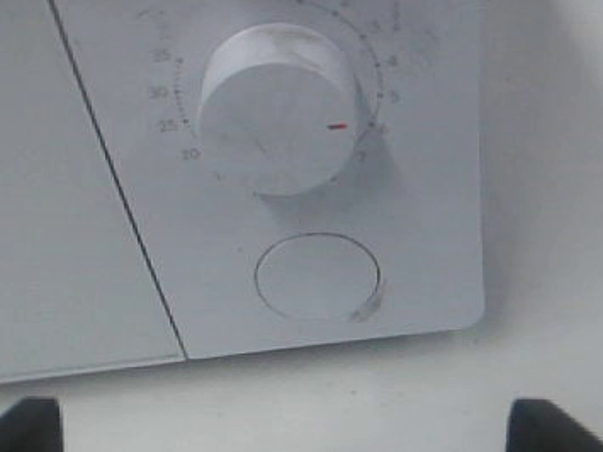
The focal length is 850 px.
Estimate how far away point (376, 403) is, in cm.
25.9
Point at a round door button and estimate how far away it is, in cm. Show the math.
Pixel: (320, 279)
Edge pixels: (255, 276), (381, 276)
Span in pixels = 381 - 255 = 126 px
Physical span ≈ 3.6 cm
Depth = focal length × physical span / span in pixels = 850 × 3.6 / 126 = 24.3 cm
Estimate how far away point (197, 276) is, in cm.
24.0
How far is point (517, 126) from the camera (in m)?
0.355
